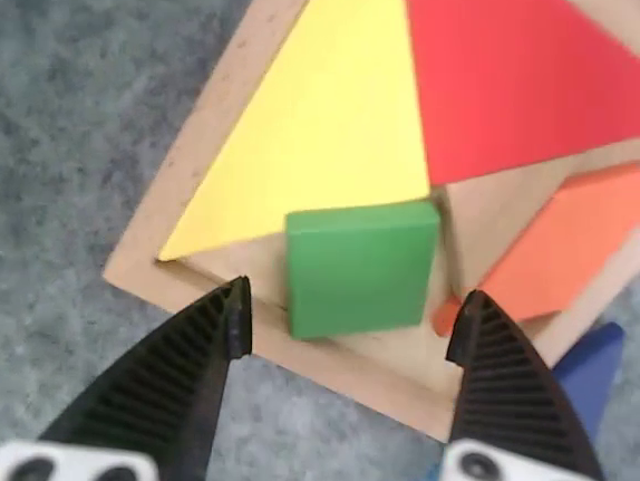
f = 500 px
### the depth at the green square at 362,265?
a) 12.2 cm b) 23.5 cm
a

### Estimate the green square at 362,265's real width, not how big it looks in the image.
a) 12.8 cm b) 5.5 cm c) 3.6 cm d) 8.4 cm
c

